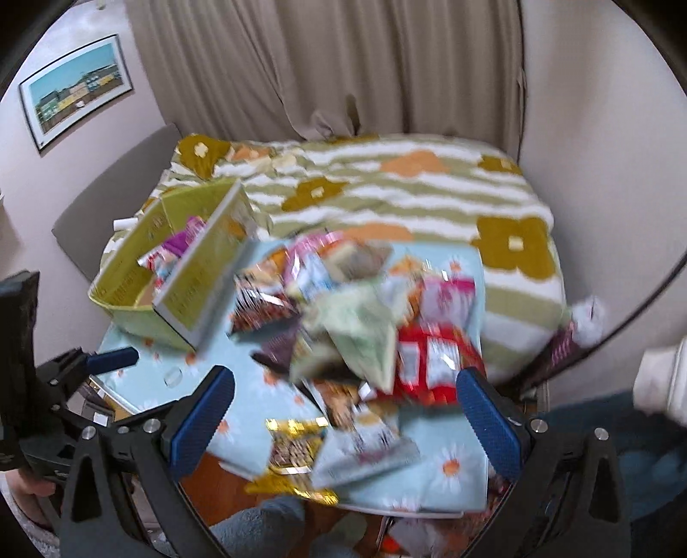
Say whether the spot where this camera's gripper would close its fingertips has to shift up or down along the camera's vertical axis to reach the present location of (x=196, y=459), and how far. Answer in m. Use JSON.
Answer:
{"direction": "down", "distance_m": 0.020}

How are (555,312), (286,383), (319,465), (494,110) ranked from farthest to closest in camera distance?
(494,110), (555,312), (286,383), (319,465)

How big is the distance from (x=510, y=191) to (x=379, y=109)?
32.26 inches

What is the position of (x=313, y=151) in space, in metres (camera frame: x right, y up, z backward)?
(-0.143, 0.663, -1.107)

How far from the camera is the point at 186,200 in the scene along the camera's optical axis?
19.08 inches

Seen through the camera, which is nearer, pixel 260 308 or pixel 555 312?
pixel 260 308

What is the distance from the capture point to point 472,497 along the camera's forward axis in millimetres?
166

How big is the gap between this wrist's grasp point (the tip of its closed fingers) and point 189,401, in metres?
0.077

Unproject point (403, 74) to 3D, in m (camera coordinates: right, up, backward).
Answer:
(0.303, 1.113, -0.970)

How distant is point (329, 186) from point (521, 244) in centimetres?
67.1

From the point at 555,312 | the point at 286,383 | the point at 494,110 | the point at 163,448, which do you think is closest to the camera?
the point at 163,448

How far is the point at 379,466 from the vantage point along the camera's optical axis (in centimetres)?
20.4

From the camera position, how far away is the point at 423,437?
9.36 inches

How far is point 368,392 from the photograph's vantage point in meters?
0.215

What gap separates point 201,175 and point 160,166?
1.400 feet

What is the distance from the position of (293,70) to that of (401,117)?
0.620 meters

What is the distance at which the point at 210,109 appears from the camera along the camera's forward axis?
1.164 metres

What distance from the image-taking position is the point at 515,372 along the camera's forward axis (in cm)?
58.7

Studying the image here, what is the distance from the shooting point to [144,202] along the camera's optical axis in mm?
1101

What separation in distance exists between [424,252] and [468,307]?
0.143 m

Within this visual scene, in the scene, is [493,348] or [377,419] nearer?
[377,419]

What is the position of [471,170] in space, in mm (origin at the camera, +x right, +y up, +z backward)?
(489, 471, -850)

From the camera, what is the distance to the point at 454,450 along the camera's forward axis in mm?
213

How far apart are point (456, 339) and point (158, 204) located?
63.9cm

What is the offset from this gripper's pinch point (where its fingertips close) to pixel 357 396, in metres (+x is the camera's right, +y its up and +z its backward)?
(0.011, -0.056, -0.093)

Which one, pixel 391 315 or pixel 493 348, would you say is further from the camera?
pixel 493 348

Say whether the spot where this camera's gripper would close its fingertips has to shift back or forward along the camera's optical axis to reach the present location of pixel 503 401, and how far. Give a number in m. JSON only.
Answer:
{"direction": "back", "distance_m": 0.052}
